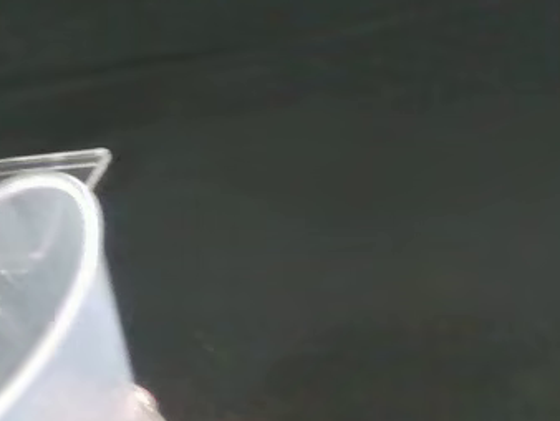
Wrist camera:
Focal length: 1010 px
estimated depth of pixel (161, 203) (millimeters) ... 567
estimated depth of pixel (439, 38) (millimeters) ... 617
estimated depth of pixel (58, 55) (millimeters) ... 775
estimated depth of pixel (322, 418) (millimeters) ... 406
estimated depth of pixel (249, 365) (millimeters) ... 443
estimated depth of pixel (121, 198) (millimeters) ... 583
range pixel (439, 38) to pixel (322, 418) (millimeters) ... 294
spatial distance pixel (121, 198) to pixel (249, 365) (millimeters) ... 177
